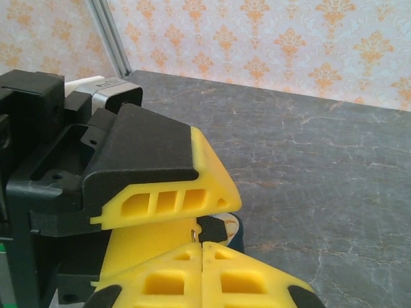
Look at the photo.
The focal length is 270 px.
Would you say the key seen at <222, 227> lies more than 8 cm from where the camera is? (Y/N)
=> Y
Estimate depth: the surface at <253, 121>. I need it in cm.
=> 52.1 cm
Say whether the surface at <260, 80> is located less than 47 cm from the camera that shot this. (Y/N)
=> N
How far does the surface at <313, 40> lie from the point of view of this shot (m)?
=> 0.495 m
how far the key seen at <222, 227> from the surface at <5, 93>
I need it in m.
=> 0.110 m
